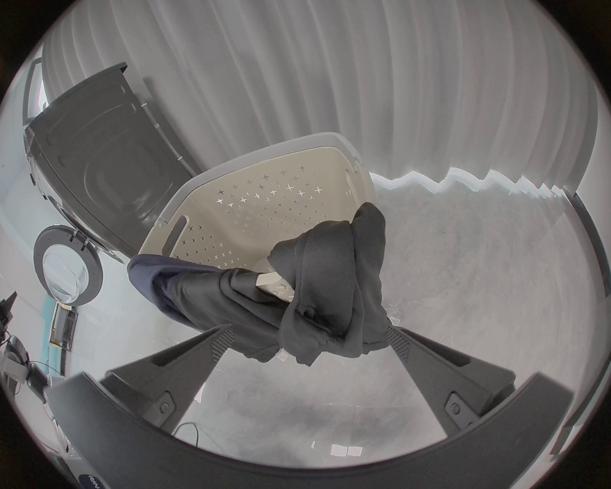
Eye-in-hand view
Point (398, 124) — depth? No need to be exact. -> Around 44 cm
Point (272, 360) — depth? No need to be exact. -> Around 38 cm
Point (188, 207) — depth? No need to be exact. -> Around 34 cm
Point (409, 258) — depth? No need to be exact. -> Around 45 cm
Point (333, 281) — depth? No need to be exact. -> Around 11 cm
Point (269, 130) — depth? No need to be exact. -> Around 60 cm
